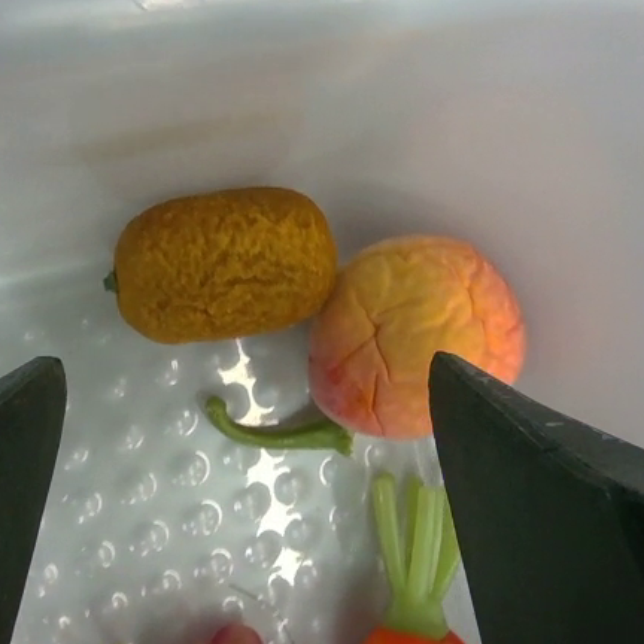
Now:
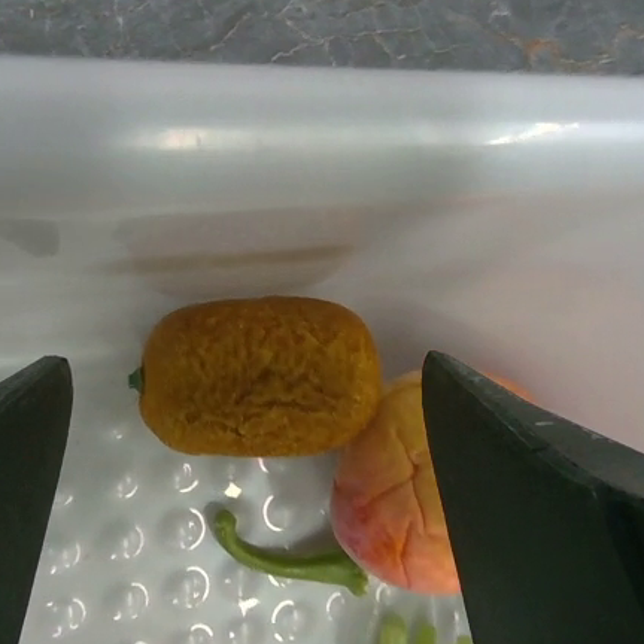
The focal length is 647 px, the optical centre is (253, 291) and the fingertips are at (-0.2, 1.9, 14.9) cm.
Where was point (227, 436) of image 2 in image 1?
[198, 317]
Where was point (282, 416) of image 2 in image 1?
[245, 293]
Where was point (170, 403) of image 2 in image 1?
[142, 295]
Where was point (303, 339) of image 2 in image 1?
[256, 221]
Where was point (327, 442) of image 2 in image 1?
[292, 313]
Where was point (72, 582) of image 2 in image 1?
[85, 476]
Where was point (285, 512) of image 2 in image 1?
[273, 392]
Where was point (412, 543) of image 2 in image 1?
[379, 392]
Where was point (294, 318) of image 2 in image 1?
[245, 203]
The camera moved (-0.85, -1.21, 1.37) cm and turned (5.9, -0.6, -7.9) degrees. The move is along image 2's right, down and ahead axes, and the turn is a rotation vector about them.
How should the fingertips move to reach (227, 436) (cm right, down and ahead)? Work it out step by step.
In image 1: (198, 317)
Lens distortion: small
With the camera's turn undone = (198, 317) rotated by (-5.9, 0.6, 7.9) degrees = (197, 377)
Shift in y = 377 − 436 = -59 px
Pixels from centre = 377 − 291 = 86 px
Depth = (focal length × move down − pixels from centre × move ahead) / shift = (647 × (-1.21) − 86 × 1.37) / (-59) = (-782.87 − 117.82) / (-59) = -900.69 / (-59) = 15.3 cm
Right of the camera = (x − centre x) × depth / focal length = (227 − 253) × 15.3 / 647 = -0.6 cm
Down from the camera = (y − centre y) × depth / focal length = (436 − 291) × 15.3 / 647 = 3.4 cm
Offset = (right, down, depth) − fingertips = (-0.6, 3.4, 15.3) − (-0.2, 1.9, 14.9) = (-0.4, 1.5, 0.4) cm
Would closing now pinch that exact spot? maybe
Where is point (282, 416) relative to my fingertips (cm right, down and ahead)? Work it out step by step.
In image 1: (245, 293)
Lens distortion: small
With the camera's turn undone = (245, 293) rotated by (-5.9, 0.6, 7.9) degrees = (247, 359)
Shift in y = 359 − 416 = -57 px
Pixels from centre = 359 − 291 = 68 px
Depth = (focal length × move down − pixels from centre × move ahead) / shift = (647 × (-1.21) − 68 × 1.37) / (-57) = (-782.87 − 93.16) / (-57) = -876.03 / (-57) = 15.4 cm
Right of the camera = (x − centre x) × depth / focal length = (282 − 253) × 15.4 / 647 = 0.7 cm
Down from the camera = (y − centre y) × depth / focal length = (416 − 291) × 15.4 / 647 = 3.0 cm
Offset = (right, down, depth) − fingertips = (0.7, 3.0, 15.4) − (-0.2, 1.9, 14.9) = (0.9, 1.1, 0.5) cm
Would closing now pinch that exact spot? maybe
